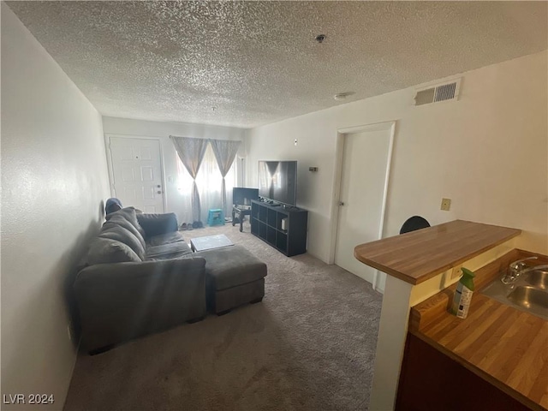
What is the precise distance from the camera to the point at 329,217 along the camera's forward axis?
11.3 feet

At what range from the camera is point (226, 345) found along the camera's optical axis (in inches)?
75.9

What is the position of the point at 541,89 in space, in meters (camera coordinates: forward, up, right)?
(1.59, 0.81, 1.88)

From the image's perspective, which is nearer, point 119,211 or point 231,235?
point 119,211

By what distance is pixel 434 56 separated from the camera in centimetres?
169

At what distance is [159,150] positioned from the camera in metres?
4.92

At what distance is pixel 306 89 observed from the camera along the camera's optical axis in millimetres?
2508

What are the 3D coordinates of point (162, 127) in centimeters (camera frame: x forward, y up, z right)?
(488, 169, -241)

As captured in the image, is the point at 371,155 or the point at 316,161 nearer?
the point at 371,155

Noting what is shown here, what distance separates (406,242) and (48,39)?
272cm

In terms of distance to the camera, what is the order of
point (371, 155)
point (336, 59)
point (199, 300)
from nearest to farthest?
point (336, 59) < point (199, 300) < point (371, 155)

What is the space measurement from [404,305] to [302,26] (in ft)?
5.25

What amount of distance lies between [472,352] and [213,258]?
2234 mm

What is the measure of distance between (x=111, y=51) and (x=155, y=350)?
2382 millimetres

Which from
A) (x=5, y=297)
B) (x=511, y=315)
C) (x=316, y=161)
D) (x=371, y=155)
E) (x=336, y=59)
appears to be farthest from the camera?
(x=316, y=161)

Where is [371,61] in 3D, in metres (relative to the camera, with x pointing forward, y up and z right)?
(1.78, 1.14, 0.77)

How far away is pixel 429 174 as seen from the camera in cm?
223

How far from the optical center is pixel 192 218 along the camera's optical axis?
547 centimetres

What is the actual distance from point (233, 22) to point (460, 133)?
205 centimetres

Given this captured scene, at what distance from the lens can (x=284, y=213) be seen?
3822 millimetres

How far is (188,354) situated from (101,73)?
8.78 ft

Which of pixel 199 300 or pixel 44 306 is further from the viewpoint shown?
pixel 199 300

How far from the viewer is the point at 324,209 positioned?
11.6ft
